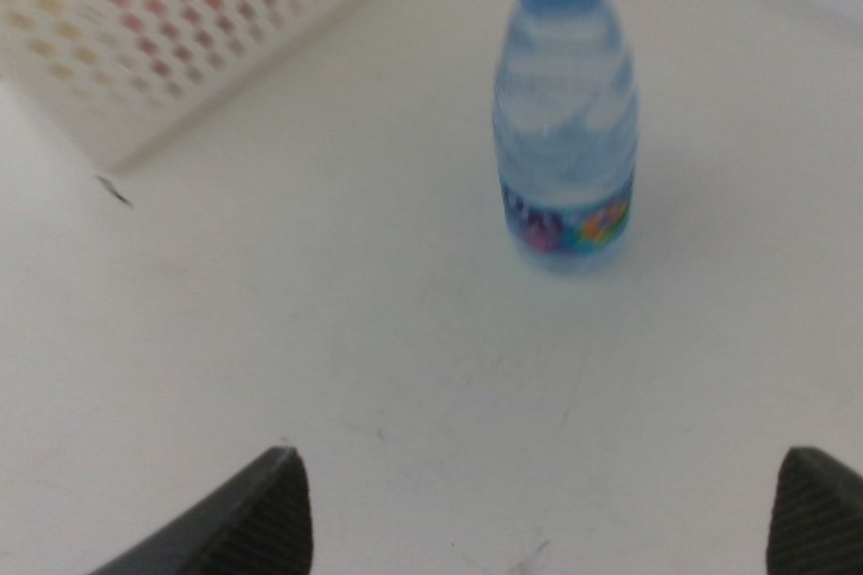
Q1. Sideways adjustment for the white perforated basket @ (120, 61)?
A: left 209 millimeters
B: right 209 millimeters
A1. A

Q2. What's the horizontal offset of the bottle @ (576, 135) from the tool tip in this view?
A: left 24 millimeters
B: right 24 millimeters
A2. B

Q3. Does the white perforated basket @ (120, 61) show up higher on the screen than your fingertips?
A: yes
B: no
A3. A

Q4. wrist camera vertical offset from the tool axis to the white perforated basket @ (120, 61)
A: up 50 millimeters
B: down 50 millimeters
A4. A

